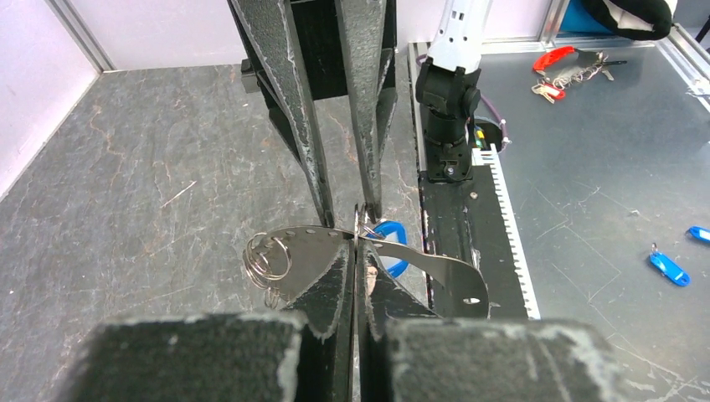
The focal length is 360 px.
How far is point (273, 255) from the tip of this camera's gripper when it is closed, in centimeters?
4.2

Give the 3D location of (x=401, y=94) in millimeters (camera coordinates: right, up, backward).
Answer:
(79, 211, -706)

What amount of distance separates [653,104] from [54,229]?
1.029 m

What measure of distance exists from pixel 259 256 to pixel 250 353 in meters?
0.141

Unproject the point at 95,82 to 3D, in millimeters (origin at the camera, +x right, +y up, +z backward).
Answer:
(-597, 270, -807)

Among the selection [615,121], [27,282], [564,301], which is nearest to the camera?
[564,301]

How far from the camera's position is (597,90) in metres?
0.671

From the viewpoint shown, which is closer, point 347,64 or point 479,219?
point 347,64

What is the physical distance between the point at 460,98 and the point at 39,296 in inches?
25.28

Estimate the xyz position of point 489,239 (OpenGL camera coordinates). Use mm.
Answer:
(177, -51, -498)

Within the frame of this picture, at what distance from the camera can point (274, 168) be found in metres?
0.607

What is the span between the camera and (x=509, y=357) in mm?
31

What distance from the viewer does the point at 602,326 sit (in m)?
0.420

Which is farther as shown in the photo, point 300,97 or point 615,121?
point 615,121

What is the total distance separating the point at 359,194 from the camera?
1.845 feet

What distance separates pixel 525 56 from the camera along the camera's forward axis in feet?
2.473

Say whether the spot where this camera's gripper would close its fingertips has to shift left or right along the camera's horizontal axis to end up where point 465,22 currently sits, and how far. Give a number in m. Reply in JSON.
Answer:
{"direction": "right", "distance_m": 0.131}

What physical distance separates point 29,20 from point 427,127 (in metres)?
0.790

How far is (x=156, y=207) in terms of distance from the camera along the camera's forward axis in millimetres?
575

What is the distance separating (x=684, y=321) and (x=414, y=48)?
2.172 ft

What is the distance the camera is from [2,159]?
0.638m

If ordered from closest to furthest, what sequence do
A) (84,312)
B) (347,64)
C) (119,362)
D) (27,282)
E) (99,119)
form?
(119,362) < (347,64) < (84,312) < (27,282) < (99,119)

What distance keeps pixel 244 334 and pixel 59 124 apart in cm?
92.7

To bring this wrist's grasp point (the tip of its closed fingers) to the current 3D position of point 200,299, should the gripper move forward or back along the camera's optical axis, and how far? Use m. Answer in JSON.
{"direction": "forward", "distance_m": 0.326}

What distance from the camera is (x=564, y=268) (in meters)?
0.466

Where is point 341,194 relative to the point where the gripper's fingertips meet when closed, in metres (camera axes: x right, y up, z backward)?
(-0.029, 0.030, -0.416)

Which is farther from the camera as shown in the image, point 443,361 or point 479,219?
point 479,219
